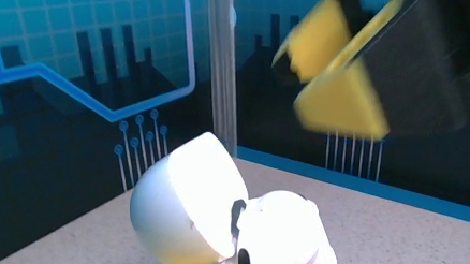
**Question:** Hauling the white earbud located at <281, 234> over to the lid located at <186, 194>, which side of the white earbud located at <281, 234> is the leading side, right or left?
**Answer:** Left.

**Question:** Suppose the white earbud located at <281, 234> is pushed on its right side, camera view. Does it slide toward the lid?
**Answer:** Yes.

